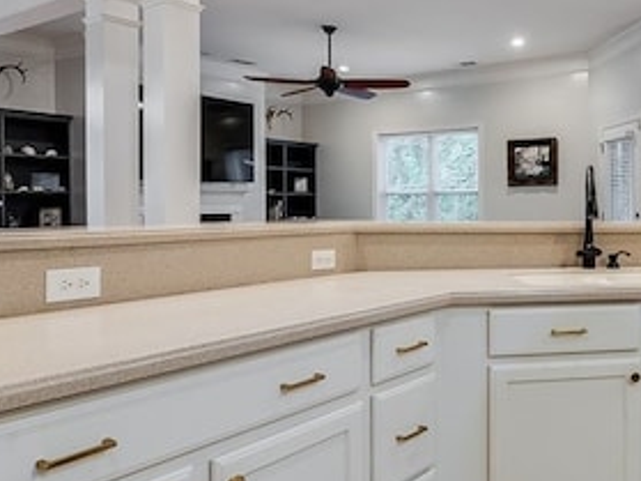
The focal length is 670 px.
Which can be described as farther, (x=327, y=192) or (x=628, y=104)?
(x=327, y=192)

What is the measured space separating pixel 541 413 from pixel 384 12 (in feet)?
13.7

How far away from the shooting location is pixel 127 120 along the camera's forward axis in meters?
3.90

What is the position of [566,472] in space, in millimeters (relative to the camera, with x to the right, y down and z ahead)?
(768, 729, 1997)

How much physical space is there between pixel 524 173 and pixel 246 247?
5.31 metres

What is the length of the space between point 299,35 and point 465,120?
229 centimetres

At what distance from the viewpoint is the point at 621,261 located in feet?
8.61

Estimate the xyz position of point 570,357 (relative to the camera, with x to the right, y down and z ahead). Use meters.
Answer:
(0.78, 0.37, 1.98)

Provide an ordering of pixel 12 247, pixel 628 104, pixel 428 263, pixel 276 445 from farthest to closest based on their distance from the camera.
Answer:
pixel 628 104
pixel 428 263
pixel 12 247
pixel 276 445

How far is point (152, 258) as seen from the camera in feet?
6.82

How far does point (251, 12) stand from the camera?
18.5 ft

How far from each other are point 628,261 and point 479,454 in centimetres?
116

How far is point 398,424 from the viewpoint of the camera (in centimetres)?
183

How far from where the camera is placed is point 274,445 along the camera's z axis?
1.49 metres

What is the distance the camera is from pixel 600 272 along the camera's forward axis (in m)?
2.43

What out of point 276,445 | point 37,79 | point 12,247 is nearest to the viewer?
point 276,445

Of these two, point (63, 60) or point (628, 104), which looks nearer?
point (628, 104)

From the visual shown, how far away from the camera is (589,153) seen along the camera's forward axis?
6351 millimetres

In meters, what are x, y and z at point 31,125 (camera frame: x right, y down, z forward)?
(-2.43, -1.02, 6.66)

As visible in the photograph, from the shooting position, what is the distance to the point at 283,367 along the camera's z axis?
4.98ft

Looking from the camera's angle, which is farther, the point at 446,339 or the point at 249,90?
the point at 249,90

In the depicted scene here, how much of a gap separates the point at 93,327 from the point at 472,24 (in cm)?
484

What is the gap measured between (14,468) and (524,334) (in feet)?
4.46
